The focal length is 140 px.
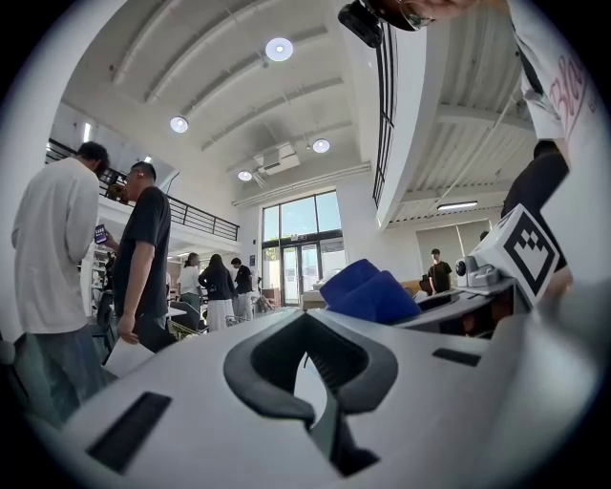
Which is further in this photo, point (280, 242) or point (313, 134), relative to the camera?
point (280, 242)

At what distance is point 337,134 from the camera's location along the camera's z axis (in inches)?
173.43

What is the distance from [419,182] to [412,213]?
1557 millimetres

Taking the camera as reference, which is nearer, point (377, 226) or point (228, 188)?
point (377, 226)

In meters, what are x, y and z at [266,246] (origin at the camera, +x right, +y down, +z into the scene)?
(-1.583, 0.187, 6.006)

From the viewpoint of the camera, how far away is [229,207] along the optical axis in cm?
602.3

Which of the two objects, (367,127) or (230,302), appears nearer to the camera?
(230,302)

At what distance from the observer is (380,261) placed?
4.17 meters

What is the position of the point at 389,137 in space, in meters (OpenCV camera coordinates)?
(1.489, -1.854, 1.985)

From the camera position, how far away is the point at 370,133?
10.746ft

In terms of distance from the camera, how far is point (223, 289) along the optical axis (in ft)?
6.90

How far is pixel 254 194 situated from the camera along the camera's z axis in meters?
6.09

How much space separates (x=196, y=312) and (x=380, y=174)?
4515 millimetres

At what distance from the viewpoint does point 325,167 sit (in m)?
5.15

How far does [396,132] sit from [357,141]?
12.173 ft

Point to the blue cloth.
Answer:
(368, 291)

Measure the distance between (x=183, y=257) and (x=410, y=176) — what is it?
829.5cm

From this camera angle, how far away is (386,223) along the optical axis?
11.933 ft
